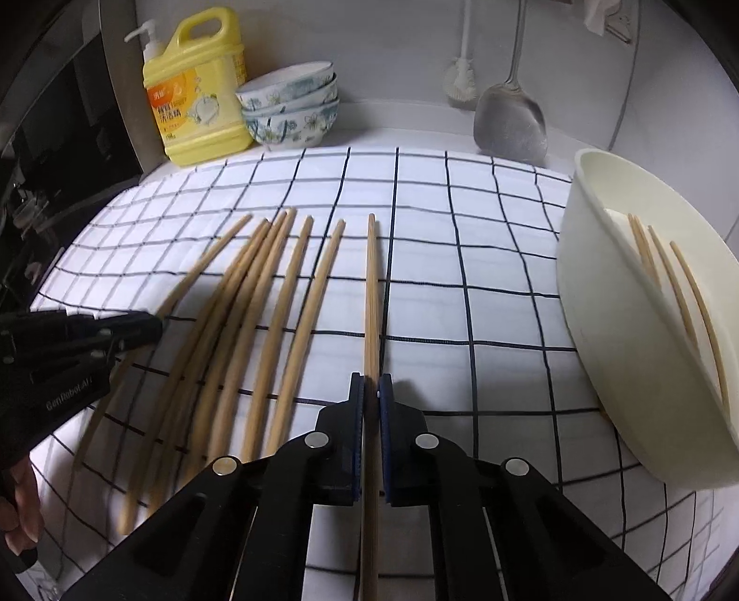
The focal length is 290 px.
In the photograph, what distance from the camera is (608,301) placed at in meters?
0.100

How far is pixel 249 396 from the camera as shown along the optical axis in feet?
0.427

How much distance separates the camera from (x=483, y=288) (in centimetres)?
17.0

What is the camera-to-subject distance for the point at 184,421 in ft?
0.388

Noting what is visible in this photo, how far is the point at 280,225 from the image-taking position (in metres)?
0.209

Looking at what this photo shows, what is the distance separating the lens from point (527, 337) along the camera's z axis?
14.8 cm

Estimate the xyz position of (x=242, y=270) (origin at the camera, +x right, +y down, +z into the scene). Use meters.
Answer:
(-0.085, -0.021, 0.180)

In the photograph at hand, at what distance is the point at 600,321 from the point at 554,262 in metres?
0.089

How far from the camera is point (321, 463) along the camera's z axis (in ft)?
0.225

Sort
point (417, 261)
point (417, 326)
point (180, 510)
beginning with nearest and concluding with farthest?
1. point (180, 510)
2. point (417, 326)
3. point (417, 261)

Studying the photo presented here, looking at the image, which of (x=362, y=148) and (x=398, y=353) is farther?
(x=362, y=148)

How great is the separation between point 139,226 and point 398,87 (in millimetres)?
360

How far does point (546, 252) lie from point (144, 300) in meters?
0.308

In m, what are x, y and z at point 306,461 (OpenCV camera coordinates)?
(-0.016, 0.041, 0.065)

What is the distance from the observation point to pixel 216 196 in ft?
0.808

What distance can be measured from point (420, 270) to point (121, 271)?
259 millimetres

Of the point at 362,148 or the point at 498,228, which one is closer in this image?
the point at 498,228

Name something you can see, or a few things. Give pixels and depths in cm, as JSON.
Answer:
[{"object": "cream bowl", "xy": [603, 336], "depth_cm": 10.7}]
